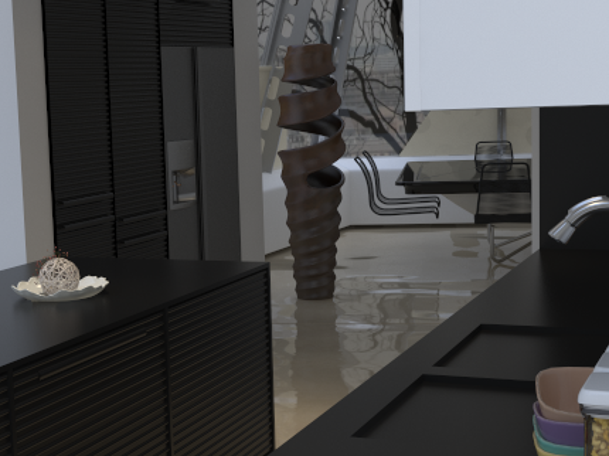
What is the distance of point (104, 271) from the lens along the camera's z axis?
489 centimetres

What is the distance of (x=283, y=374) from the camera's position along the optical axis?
22.3 ft

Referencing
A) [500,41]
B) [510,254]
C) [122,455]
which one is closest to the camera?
[500,41]

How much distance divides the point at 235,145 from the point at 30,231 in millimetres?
2425

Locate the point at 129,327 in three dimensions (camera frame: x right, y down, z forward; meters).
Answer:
(-0.55, 0.31, 3.90)

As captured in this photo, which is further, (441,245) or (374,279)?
(441,245)

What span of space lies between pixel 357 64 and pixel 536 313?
9.89m

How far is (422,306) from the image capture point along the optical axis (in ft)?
28.8

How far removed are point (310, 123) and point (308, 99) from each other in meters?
0.45

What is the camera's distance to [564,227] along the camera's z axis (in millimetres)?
2922

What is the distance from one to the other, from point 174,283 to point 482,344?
143 cm

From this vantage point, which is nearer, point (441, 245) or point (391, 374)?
point (391, 374)

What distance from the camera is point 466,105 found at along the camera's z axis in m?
1.46

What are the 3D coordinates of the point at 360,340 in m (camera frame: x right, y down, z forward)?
(0.33, 0.68, 7.67)

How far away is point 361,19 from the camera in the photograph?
1329cm

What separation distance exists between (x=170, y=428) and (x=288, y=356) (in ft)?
10.2

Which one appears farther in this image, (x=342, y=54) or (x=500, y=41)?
(x=342, y=54)

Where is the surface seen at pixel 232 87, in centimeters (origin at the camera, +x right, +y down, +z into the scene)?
(-46, -91, 812)

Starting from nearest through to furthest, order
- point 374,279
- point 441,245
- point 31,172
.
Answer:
point 31,172 → point 374,279 → point 441,245

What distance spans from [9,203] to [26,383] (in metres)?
2.74

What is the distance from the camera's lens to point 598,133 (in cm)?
508

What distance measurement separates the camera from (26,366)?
11.0 ft

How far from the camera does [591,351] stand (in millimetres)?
3349
